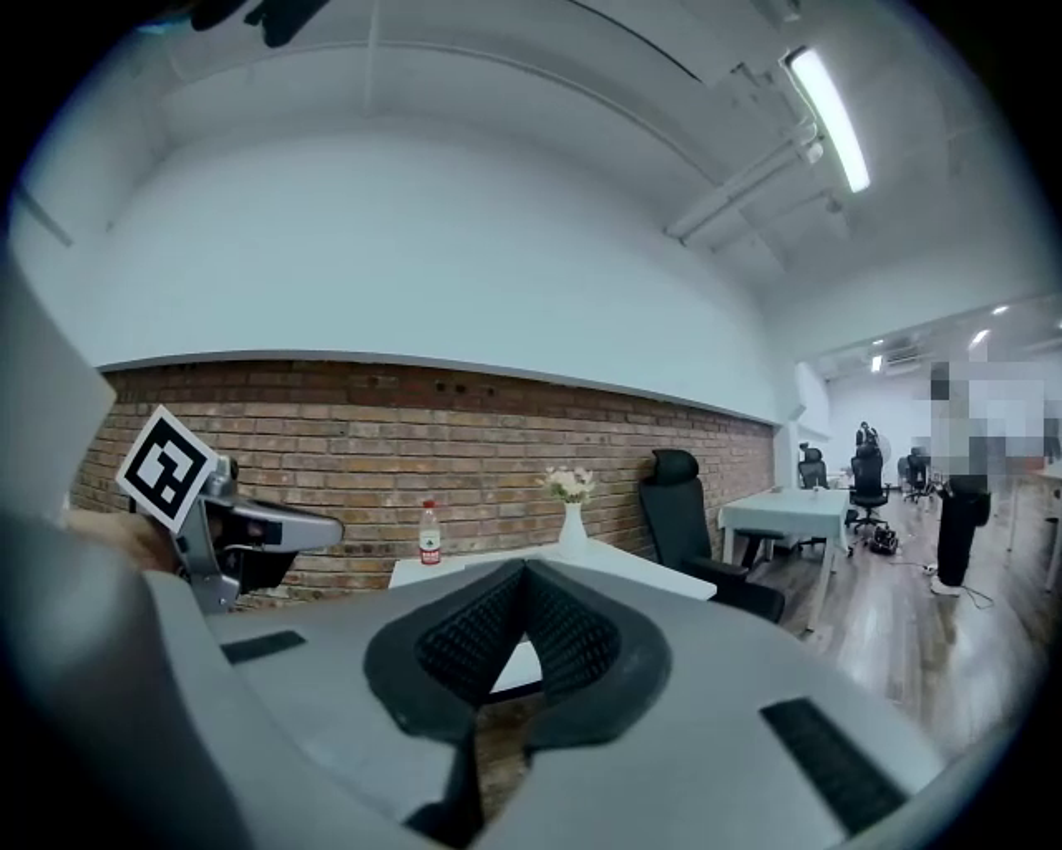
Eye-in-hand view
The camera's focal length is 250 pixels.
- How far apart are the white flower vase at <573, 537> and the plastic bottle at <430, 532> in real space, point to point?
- 456 millimetres
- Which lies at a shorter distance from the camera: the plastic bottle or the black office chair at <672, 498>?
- the plastic bottle
